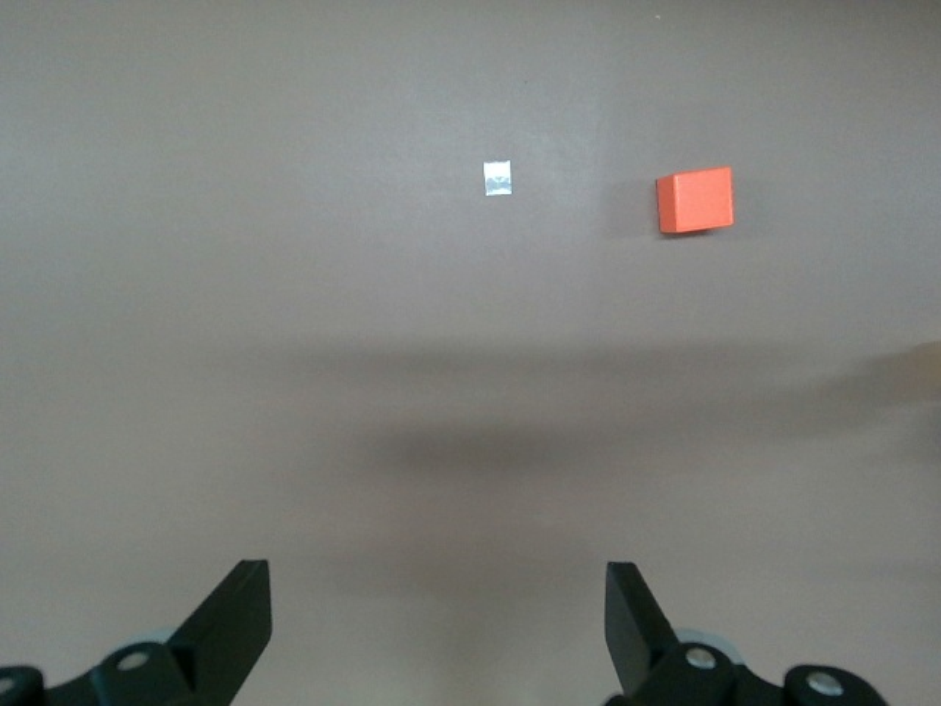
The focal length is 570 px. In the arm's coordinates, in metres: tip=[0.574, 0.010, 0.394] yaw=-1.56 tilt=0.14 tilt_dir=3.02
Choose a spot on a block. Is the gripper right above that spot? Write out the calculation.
Block: pixel (694, 199)
Where the gripper would land: (471, 331)
Offset right in the image ≈ 0.193 m
Offset up in the image ≈ 0.118 m
Image right, in the arm's axes = (cos(yaw), sin(yaw)) = (cos(-1.56), sin(-1.56)) = (0.011, -1.000)
Image up, in the arm's axes = (-sin(yaw), cos(yaw)) = (1.000, 0.011)
Move = offset right * image right + offset up * image up = 0.193 * (0.011, -1.000) + 0.118 * (1.000, 0.011) = (0.120, -0.192) m
Goal = tip + move = (0.574, 0.010) + (0.120, -0.192) = (0.694, -0.182) m
Distance to move = sqrt(0.120^2 + (-0.192)^2) = 0.226 m
Lined up (within 0.02 m)? 0.226 >= 0.02, so no
